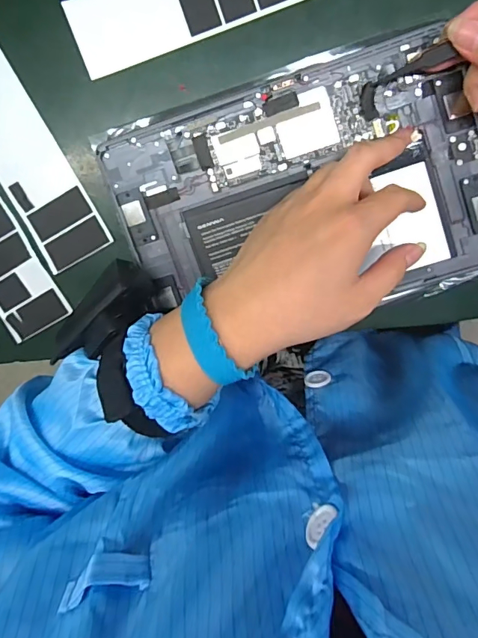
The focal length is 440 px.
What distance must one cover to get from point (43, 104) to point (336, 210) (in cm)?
24.3

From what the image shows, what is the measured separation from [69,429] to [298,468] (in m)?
0.137

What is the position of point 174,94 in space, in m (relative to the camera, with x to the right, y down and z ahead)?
(-0.049, -0.169, 0.303)

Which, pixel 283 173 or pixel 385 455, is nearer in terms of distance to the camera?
pixel 385 455

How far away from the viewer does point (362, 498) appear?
0.790ft

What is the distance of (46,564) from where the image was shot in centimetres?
23.8

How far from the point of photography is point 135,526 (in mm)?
255

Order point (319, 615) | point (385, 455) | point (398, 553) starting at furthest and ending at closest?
point (385, 455) > point (398, 553) > point (319, 615)

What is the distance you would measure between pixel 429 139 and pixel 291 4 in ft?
0.454

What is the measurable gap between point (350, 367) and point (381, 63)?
8.83 inches

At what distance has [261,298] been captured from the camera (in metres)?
0.243

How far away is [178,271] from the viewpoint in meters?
0.325

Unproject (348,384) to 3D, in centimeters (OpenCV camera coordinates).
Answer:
(8.0, 4.4, 33.7)

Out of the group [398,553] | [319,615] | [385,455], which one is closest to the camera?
[319,615]

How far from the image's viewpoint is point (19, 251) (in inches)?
13.83

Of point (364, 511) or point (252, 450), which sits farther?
point (252, 450)

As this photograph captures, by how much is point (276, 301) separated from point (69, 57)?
0.790 feet

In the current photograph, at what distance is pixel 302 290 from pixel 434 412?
11.0 centimetres

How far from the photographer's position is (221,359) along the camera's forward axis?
24.6 centimetres

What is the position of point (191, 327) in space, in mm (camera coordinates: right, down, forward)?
(-26, 2, 252)

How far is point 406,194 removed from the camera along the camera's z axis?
24.7 cm

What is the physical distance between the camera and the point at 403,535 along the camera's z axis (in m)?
0.225

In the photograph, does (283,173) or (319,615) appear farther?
(283,173)
